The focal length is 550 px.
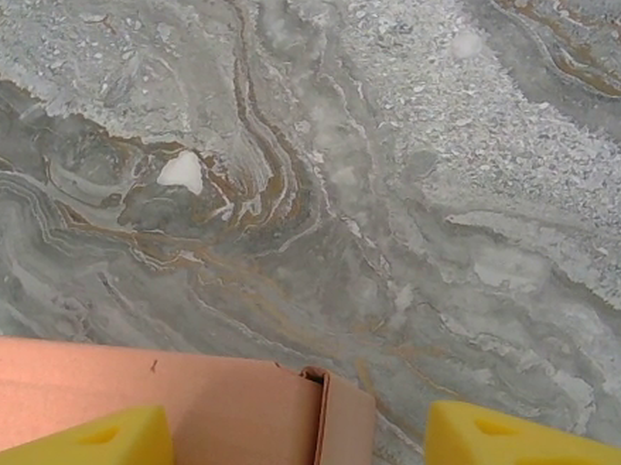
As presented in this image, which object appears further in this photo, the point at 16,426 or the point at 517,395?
the point at 517,395

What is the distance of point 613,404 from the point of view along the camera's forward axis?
175 millimetres

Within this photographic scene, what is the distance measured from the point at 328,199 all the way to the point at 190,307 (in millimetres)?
68

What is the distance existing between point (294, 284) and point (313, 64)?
0.096m

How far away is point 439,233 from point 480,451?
0.133 m

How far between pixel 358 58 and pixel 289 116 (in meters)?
0.038

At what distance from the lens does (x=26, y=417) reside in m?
0.102

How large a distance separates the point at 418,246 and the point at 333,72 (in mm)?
83

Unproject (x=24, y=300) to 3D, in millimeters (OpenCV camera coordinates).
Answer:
(-121, 29, 228)

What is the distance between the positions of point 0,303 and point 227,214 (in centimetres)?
10.6

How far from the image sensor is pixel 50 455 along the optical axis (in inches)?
2.89

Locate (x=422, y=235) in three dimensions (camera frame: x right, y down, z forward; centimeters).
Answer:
(4.1, 0.1, 20.3)

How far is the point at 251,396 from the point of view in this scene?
0.095 meters

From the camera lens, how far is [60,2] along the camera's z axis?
10.91 inches

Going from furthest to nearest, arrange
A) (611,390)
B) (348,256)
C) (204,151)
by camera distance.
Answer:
(204,151)
(348,256)
(611,390)

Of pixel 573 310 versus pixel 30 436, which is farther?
pixel 573 310

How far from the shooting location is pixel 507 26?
0.727ft

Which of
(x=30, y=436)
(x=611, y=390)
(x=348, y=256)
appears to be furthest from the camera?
(x=348, y=256)

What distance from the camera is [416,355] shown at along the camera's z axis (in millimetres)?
191

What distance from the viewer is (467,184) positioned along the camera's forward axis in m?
0.205

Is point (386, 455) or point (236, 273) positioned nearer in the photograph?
point (386, 455)

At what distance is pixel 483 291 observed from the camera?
0.193 metres

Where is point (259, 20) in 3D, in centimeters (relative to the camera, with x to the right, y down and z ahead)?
(-2.3, -9.6, 24.7)
